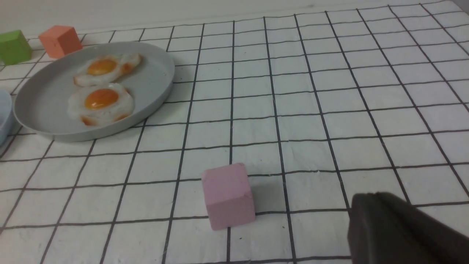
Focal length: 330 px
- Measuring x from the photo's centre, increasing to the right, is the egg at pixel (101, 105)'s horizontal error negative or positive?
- Negative.
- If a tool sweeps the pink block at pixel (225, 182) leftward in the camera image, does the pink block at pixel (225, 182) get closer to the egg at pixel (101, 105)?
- Yes.
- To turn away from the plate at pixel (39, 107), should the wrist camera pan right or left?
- Right.
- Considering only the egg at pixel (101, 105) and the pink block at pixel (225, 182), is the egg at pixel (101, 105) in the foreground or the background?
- The background.
